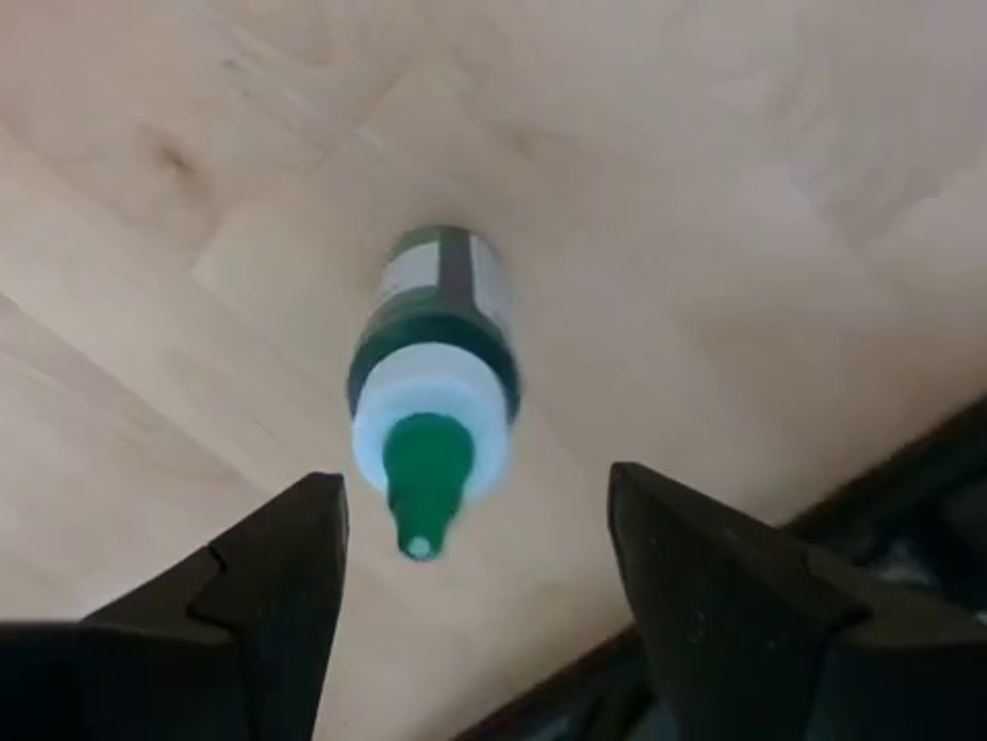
Operator: For a straight-on approach to the upright green-capped food coloring bottle, what lateral and vertical repositioning does the gripper need first? In centimeters, please. Round it.
Robot: Left: 1 centimeter, then up: 1 centimeter.
Operator: Depth of the upright green-capped food coloring bottle from the viewer? In centimeters, please. Round it.
Robot: About 13 centimeters.
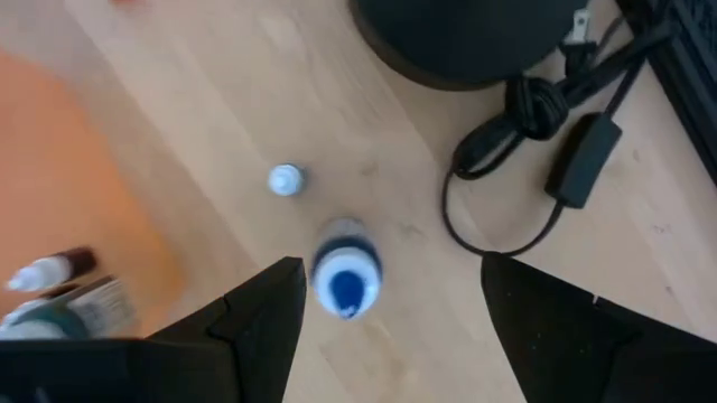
Operator: For a straight-on approach to the blue-topped bottle seen at (344,279), what lateral and vertical repositioning does the gripper need first? In centimeters, please. Round it.
Robot: Left: 2 centimeters, then down: 3 centimeters.
Operator: Depth of the blue-topped bottle seen at (344,279) from the viewer? In centimeters, please. Round it.
Robot: About 16 centimeters.
